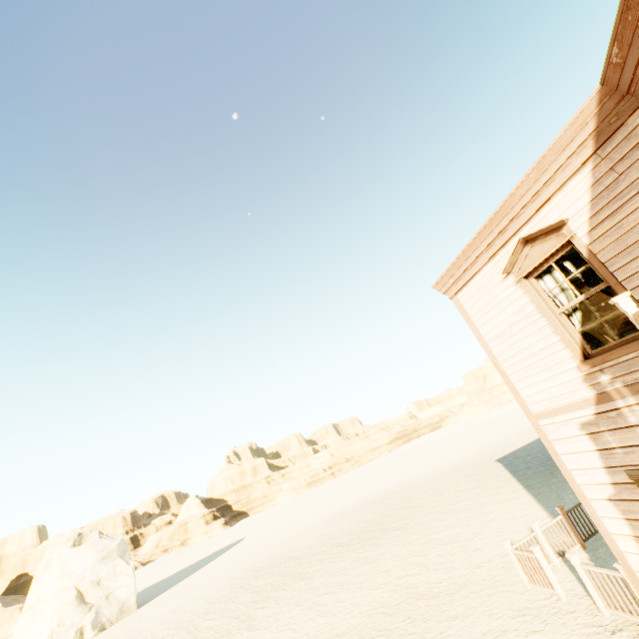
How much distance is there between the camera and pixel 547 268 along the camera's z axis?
219 inches

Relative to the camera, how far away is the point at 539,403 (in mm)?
6145

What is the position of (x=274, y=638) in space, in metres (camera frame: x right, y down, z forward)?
(-1.54, 10.78, 10.80)

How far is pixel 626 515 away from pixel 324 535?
22354mm

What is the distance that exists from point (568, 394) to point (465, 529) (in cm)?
1061

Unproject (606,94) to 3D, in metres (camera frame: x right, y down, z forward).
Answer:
(3.58, -2.80, 3.98)

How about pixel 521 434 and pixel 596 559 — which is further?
pixel 521 434

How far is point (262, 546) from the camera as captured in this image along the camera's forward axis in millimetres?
29922

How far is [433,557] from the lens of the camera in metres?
11.8

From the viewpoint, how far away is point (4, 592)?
77750 millimetres

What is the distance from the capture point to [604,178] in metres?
4.34

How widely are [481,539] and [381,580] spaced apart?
392 centimetres

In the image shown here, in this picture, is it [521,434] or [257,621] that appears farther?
[521,434]

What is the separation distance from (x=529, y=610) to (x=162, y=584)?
39.2 meters

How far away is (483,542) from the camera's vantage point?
11242 millimetres

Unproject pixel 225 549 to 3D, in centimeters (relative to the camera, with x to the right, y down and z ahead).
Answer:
(-1154, 2816, 3909)

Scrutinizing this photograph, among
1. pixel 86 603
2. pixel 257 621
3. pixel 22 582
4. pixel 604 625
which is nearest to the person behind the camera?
pixel 604 625

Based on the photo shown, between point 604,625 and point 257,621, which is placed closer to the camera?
point 604,625

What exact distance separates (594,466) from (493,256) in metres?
4.06

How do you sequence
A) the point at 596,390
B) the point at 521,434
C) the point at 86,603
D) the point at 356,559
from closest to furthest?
the point at 596,390, the point at 356,559, the point at 86,603, the point at 521,434

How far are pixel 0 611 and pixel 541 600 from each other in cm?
7635

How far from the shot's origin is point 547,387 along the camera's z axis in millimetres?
5902

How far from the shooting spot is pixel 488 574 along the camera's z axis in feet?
29.9
